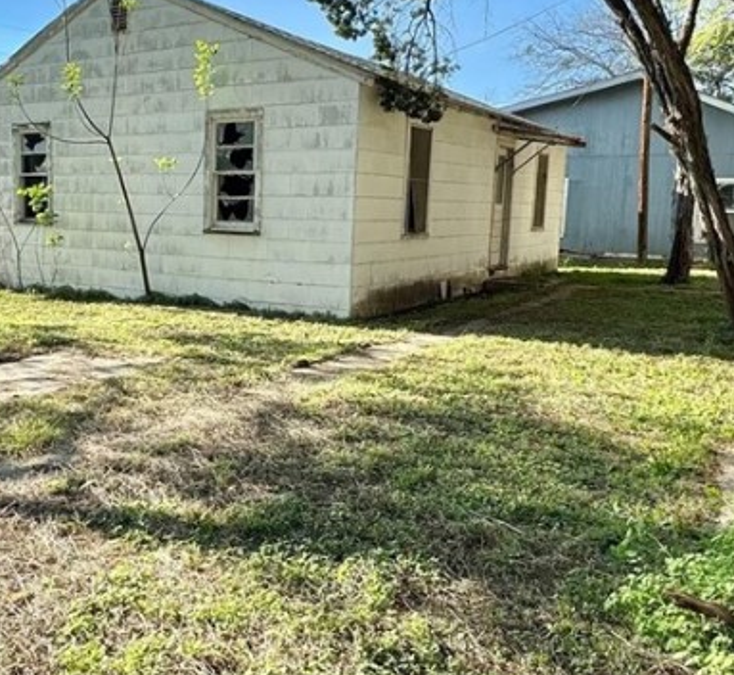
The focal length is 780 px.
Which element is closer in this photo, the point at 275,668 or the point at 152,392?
the point at 275,668

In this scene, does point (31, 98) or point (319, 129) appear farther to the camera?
point (31, 98)

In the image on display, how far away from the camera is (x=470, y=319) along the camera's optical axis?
9278mm

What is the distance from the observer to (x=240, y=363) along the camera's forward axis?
6.51 metres

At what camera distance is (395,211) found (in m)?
9.35

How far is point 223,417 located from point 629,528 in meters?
2.66

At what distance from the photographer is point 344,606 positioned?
2621 mm

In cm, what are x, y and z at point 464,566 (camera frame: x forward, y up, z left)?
(290, -86, -38)

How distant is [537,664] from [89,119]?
9.84 meters

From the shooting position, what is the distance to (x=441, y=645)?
7.86 ft

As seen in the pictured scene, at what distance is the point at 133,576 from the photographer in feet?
9.45

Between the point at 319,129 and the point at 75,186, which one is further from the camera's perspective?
the point at 75,186

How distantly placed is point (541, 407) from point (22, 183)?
29.5 feet

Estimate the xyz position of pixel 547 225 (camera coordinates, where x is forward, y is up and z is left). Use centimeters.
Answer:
(1455, 214, -348)

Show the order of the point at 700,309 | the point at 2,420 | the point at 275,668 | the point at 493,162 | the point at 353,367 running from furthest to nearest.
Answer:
the point at 493,162, the point at 700,309, the point at 353,367, the point at 2,420, the point at 275,668

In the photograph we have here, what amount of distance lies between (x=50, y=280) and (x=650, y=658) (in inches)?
417

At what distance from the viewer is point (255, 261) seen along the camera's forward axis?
31.0ft

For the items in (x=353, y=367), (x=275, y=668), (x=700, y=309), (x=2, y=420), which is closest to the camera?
(x=275, y=668)

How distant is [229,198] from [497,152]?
15.2 feet

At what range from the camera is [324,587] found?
276 cm

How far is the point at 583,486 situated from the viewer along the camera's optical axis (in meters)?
3.68

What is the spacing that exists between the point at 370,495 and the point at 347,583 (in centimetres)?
84

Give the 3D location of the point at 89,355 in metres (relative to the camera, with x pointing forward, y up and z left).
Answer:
(6.90, -0.15, 2.33)
